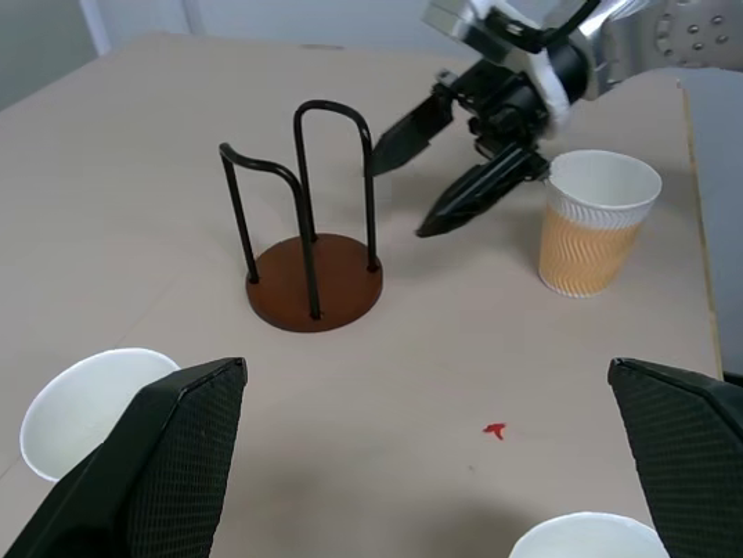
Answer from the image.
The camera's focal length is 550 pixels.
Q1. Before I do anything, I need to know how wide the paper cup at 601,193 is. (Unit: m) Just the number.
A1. 0.058

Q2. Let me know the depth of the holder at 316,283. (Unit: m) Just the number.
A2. 0.369

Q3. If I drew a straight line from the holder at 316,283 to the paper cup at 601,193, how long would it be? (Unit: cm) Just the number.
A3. 21.2

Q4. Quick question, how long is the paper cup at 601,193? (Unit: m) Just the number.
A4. 0.103

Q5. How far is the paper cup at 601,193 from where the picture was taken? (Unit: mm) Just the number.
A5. 388

